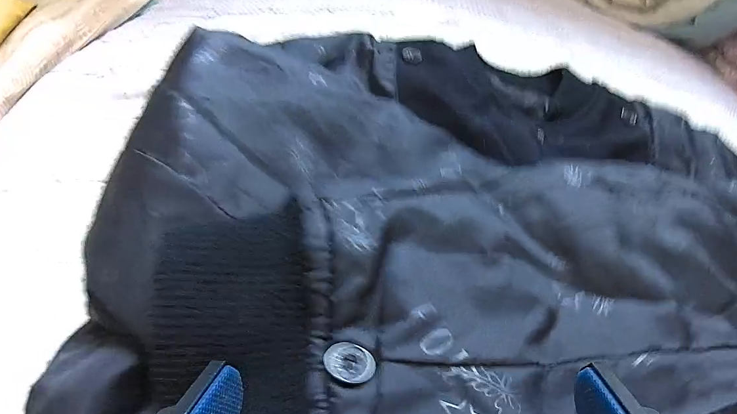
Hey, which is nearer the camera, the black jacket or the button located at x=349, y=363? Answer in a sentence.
That's the button.

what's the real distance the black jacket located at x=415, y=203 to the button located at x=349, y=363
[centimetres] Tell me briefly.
Roughly 7 cm in a straight line.

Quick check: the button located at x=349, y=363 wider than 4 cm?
no

